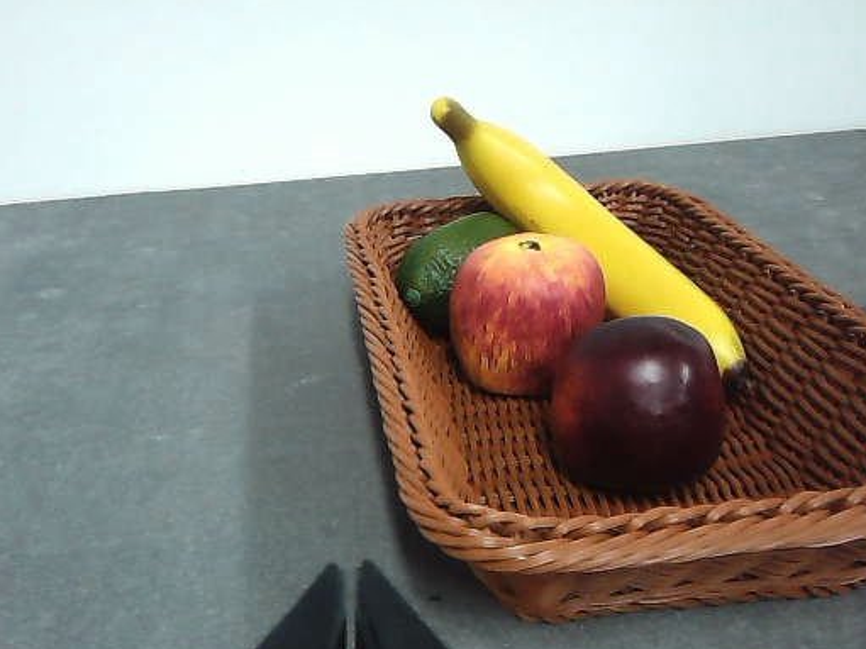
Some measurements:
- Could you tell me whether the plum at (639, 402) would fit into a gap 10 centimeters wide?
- yep
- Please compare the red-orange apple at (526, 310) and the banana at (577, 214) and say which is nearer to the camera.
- the red-orange apple
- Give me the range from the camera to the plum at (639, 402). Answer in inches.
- about 10 inches
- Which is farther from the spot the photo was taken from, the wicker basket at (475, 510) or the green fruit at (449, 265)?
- the green fruit
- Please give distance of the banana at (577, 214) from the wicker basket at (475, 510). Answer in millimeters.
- about 225 millimeters
